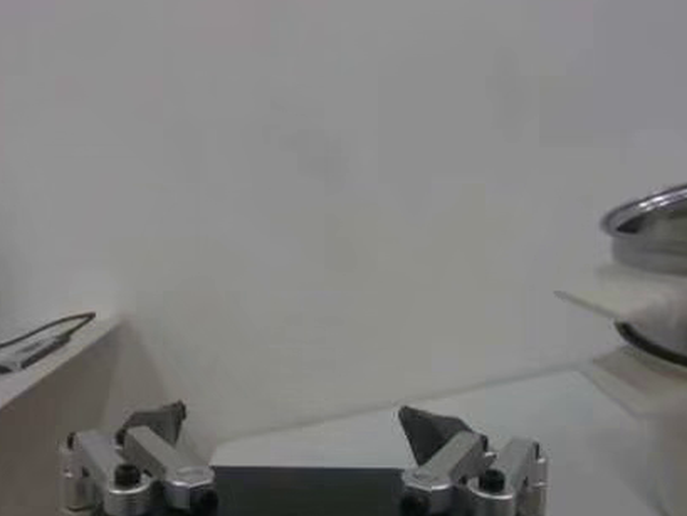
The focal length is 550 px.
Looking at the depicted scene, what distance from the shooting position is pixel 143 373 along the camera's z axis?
0.71 meters

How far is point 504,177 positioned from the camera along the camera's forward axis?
67.9cm

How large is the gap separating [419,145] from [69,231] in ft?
1.48

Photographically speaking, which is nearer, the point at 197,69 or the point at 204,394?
the point at 197,69

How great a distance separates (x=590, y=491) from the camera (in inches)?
18.81

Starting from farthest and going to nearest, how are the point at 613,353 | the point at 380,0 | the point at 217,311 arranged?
the point at 217,311 → the point at 380,0 → the point at 613,353

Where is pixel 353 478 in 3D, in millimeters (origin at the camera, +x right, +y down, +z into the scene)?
(3, 66, 165)

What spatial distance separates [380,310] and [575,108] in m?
0.32

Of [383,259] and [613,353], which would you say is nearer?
[613,353]

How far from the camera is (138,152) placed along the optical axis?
66.7 cm

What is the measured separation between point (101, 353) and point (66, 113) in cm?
31.5

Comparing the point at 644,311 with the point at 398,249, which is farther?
the point at 398,249

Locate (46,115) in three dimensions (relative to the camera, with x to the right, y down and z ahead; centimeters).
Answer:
(-37.4, -18.0, 65.9)

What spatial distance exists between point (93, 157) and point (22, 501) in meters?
0.52

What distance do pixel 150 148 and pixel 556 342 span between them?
0.56 meters

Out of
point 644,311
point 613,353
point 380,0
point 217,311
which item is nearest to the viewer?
point 644,311

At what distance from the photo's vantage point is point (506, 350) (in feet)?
2.34

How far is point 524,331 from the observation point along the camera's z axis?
0.71 m

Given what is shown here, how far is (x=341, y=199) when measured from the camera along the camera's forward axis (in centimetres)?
67.9

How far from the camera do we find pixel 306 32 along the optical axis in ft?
2.13

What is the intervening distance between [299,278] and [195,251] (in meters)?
0.14

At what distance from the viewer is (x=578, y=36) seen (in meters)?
0.66

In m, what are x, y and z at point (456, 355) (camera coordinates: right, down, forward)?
(0.139, 0.123, 0.712)
